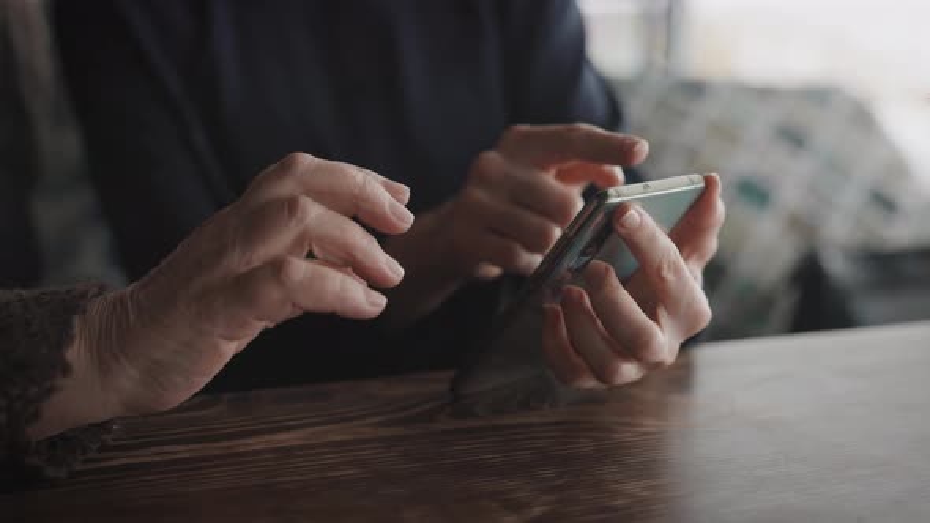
Checking: how far is the smartphone near 560,273 from my camera right now in centimeters? Reply in plain English.
Close to 46.3cm.
